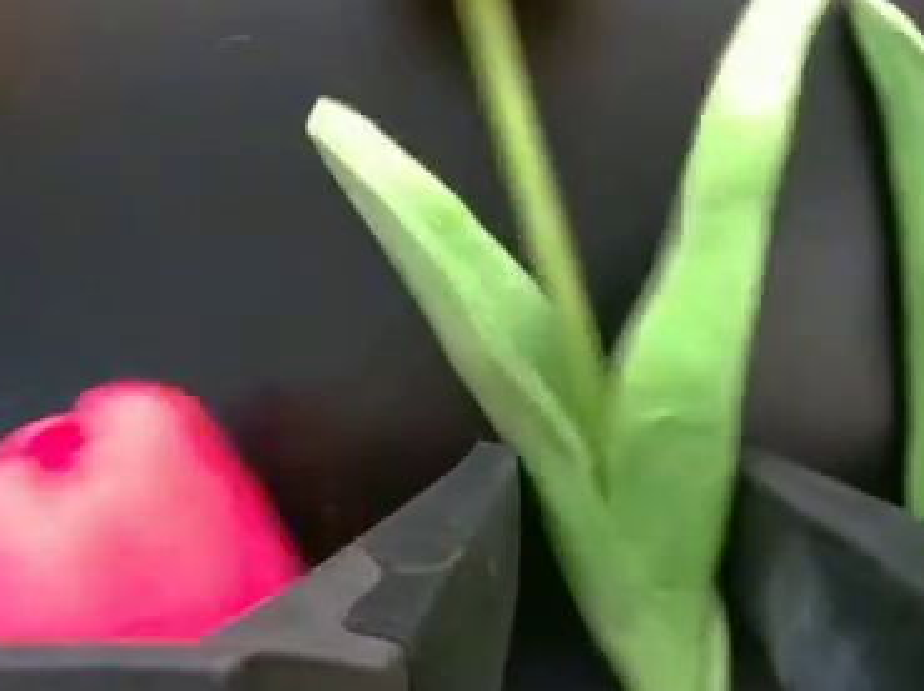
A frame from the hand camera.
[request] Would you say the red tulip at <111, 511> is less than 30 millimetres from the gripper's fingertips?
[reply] No
